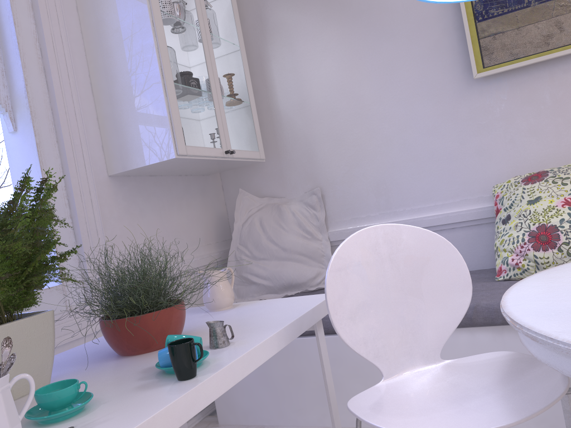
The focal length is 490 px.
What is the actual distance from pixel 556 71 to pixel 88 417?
7.76 ft

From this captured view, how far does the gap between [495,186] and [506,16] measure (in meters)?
0.79

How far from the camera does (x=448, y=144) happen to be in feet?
8.24

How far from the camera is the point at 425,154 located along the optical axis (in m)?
2.56

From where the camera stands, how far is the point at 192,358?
1.02m

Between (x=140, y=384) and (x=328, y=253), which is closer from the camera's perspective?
(x=140, y=384)

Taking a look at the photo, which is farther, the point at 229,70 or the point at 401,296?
the point at 229,70

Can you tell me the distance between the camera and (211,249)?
2855 mm

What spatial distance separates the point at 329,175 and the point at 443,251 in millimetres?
1450

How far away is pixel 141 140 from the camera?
2139 mm

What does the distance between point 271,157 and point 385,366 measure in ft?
5.99

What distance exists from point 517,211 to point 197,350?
1.56 meters

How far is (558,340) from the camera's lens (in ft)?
2.72

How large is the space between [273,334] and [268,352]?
56mm

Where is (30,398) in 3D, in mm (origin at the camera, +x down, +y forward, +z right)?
(301, 807, -417)

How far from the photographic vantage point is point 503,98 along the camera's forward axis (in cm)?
239

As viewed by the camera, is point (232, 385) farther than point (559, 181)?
No

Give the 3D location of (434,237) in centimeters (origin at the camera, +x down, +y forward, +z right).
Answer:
(7, 139, 42)

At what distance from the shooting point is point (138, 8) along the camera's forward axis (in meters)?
2.09

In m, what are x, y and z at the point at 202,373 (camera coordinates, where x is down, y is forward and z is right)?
(0.34, 1.05, -0.18)

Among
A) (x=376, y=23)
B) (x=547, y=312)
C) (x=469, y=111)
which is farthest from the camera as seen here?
(x=376, y=23)

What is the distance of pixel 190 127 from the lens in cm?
219

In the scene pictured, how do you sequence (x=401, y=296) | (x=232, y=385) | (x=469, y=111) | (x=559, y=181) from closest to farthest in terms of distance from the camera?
1. (x=232, y=385)
2. (x=401, y=296)
3. (x=559, y=181)
4. (x=469, y=111)
